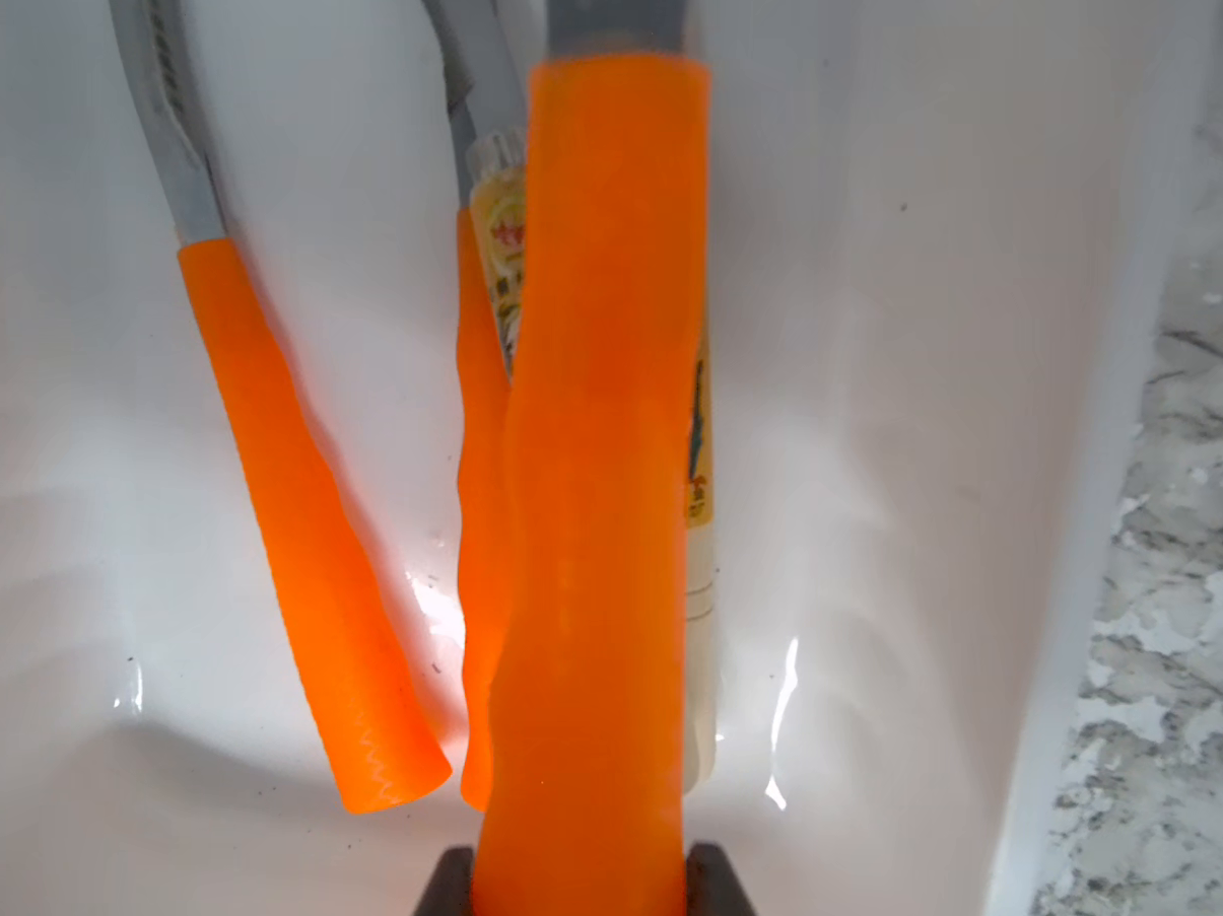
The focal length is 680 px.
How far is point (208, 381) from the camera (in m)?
0.180
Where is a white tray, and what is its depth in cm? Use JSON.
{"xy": [108, 900], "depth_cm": 17.6}
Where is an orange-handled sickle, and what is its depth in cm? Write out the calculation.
Pixel: (582, 878)
Endpoints: (511, 581), (683, 586)
Size in pixels = √((683 − 511)² + (586 − 581)²) = 172 px
Actual size ≈ 2.2 cm
Distance from the camera = focal length × actual size ÷ size in pixels = 680 × 2.2 ÷ 172 = 8.7 cm
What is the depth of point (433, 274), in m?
0.167
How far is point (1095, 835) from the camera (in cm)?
19.0
